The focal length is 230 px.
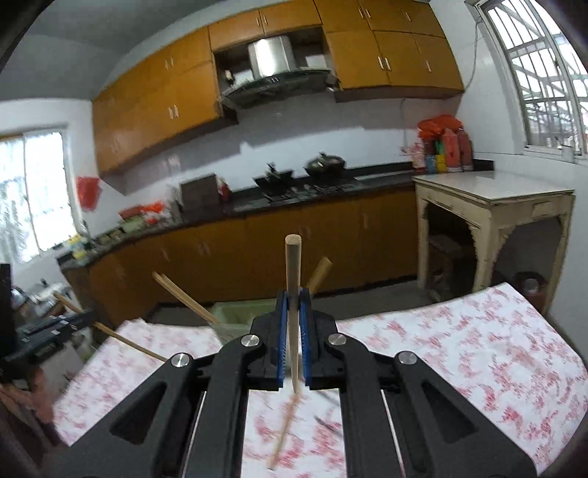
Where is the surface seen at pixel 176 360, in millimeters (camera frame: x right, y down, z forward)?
(-39, 40, 60)

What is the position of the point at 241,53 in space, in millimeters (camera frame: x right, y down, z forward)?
(-454, -1611, 1443)

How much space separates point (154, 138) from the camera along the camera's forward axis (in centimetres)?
156.9

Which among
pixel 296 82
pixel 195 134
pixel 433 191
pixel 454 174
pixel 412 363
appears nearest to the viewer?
pixel 412 363

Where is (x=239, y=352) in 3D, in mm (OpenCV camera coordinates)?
(-18, 38, 68)

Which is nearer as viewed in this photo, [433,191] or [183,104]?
[433,191]

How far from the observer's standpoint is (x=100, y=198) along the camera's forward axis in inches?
70.20

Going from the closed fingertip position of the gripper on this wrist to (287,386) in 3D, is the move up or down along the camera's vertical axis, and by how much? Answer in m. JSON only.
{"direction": "down", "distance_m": 0.236}

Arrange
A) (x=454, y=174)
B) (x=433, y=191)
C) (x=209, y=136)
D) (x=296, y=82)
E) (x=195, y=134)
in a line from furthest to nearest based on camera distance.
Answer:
(x=209, y=136), (x=195, y=134), (x=296, y=82), (x=454, y=174), (x=433, y=191)

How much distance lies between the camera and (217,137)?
1.89 metres

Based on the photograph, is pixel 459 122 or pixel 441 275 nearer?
pixel 441 275

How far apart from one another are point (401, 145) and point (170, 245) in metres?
2.16

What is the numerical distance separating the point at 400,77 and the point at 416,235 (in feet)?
3.96

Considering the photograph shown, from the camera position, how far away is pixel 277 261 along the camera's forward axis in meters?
1.61

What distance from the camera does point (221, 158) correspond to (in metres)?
1.95

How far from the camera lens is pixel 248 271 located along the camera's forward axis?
65.17 inches

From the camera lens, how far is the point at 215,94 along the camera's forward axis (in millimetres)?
1419

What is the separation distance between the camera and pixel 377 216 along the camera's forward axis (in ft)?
4.70

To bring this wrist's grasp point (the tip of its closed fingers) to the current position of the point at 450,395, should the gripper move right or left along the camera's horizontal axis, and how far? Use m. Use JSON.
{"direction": "right", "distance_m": 0.044}

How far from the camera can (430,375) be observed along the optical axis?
51mm

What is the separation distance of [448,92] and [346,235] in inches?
63.07

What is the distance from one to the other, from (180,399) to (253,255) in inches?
62.28

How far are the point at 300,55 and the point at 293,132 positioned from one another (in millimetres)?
795

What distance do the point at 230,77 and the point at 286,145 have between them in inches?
33.64

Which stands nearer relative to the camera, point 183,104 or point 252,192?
point 183,104

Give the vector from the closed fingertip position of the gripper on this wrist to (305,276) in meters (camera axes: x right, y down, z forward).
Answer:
(0.084, 0.233, 1.499)

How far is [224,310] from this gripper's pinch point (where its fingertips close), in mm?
316
